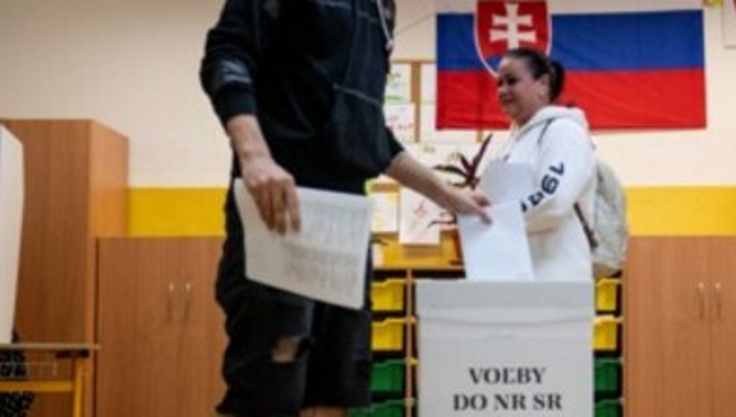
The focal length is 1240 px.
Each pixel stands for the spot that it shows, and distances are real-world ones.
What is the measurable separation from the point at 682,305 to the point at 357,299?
3113mm

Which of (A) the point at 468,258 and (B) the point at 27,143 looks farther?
(B) the point at 27,143

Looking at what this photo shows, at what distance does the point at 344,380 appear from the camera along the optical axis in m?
2.25

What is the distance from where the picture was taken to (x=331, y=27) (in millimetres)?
2190

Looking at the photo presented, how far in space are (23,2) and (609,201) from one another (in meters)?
3.38

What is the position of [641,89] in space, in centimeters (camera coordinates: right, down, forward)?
(123, -54, 551)

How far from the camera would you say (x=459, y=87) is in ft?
18.3

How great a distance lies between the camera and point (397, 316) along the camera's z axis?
508 centimetres

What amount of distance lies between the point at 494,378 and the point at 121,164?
3635 millimetres

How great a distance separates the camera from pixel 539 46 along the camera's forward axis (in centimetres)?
557

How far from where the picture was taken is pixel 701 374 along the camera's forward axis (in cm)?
493

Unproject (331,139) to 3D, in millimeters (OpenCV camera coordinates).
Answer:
(-63, -120, 2180)

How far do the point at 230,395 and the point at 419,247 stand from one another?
11.1 ft

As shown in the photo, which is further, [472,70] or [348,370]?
[472,70]

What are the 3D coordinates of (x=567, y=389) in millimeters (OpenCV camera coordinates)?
(360, 327, 2220)

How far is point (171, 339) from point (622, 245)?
2251 mm

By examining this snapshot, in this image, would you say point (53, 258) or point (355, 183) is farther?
point (53, 258)

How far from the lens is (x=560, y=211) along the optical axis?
9.70ft

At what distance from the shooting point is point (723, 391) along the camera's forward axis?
16.1 feet

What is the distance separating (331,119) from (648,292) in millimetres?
3087

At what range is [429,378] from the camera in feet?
7.33
